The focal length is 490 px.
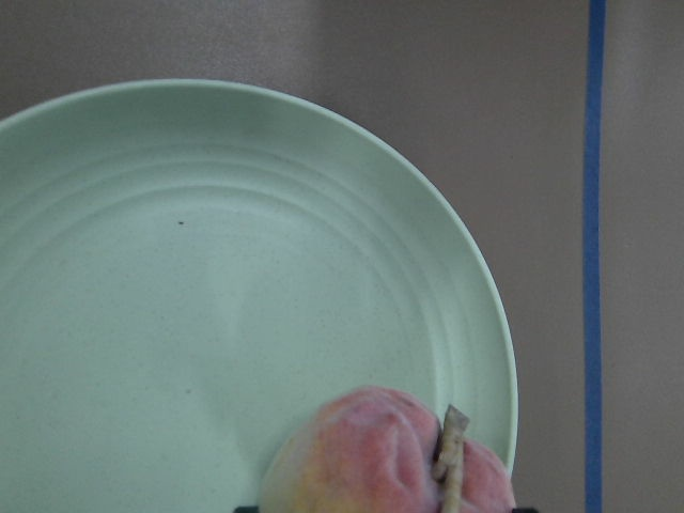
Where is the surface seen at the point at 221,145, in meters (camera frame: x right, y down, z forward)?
(-0.045, -0.041, 0.184)

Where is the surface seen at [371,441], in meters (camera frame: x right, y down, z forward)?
(0.008, 0.052, 0.137)

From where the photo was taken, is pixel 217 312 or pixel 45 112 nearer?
pixel 45 112

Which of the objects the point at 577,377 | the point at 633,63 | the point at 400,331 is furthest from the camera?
the point at 633,63

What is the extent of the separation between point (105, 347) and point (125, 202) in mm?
53

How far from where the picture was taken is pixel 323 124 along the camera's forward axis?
7.32 inches

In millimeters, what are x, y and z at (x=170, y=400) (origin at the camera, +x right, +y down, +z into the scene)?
(-63, 54, 182)

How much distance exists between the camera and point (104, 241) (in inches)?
6.99

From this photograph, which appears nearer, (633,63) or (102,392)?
(102,392)

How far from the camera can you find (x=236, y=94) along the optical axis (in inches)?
6.83

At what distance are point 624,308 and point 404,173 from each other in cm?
14.7

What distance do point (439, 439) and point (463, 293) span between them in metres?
0.069

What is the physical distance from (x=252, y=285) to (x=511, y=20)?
18.4 centimetres

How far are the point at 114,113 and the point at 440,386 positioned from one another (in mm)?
161

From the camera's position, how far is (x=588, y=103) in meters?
0.257

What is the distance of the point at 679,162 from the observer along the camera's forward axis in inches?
10.76

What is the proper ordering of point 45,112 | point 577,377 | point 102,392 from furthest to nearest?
1. point 577,377
2. point 102,392
3. point 45,112

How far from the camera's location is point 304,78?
0.696ft

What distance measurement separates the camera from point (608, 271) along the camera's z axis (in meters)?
0.253

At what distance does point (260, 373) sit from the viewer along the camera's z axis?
0.192 meters

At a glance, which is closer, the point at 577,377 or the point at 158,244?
the point at 158,244

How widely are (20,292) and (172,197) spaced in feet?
0.196

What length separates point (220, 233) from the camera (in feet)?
0.628
